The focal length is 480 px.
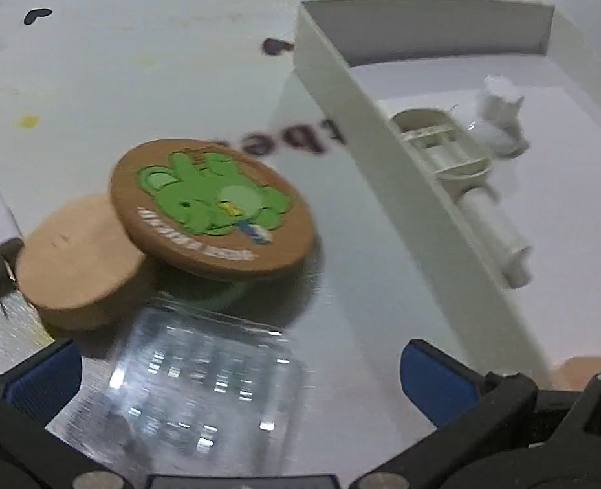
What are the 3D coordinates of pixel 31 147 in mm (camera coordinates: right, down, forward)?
(-160, -58, 253)

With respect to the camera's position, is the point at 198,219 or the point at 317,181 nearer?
the point at 198,219

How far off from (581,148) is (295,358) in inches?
10.69

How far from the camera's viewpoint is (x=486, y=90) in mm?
279

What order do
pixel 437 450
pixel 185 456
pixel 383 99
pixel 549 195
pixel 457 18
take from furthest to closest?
pixel 457 18
pixel 383 99
pixel 549 195
pixel 185 456
pixel 437 450

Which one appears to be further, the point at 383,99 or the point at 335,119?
the point at 383,99

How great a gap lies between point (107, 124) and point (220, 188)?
106mm

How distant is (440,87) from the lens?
33.2cm

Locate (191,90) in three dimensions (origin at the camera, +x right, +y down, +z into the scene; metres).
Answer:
(-0.070, -0.100, 0.298)

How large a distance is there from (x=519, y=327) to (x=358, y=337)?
7.1 cm

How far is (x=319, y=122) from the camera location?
0.29 m

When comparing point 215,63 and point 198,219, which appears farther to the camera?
point 215,63

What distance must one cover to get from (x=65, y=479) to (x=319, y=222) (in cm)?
19.8

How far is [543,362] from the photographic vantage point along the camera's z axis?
0.16 metres

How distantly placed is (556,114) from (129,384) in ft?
1.16

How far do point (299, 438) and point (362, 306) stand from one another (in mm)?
68

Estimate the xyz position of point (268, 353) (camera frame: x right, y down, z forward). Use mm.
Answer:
(-13, 46, 200)

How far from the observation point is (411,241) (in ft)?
0.77

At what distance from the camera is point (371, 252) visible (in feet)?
0.78

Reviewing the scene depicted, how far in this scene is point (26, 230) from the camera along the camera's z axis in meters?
0.22

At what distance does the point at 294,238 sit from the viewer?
0.21 m

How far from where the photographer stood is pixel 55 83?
0.955ft

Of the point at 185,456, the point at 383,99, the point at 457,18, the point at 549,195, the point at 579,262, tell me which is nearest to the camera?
the point at 185,456
